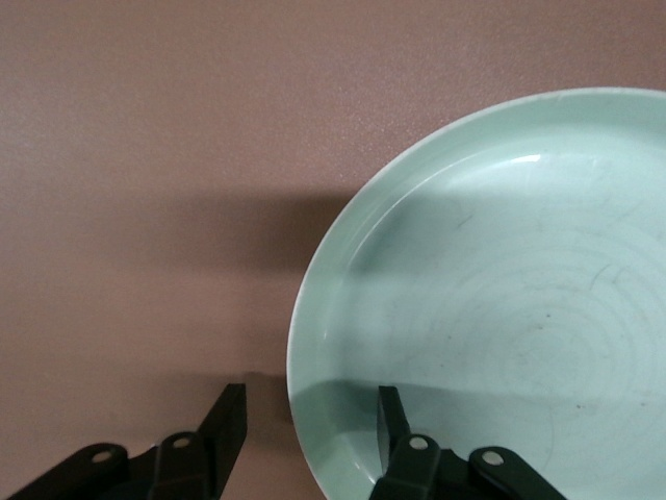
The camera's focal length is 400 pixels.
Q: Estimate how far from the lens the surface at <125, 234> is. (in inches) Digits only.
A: 6.2
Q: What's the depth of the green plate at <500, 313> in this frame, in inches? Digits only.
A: 5.7
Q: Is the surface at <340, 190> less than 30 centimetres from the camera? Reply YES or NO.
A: YES
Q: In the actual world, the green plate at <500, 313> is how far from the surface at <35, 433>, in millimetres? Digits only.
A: 207
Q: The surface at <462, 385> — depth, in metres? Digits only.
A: 0.151
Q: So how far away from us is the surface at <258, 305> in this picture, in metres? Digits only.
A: 0.157
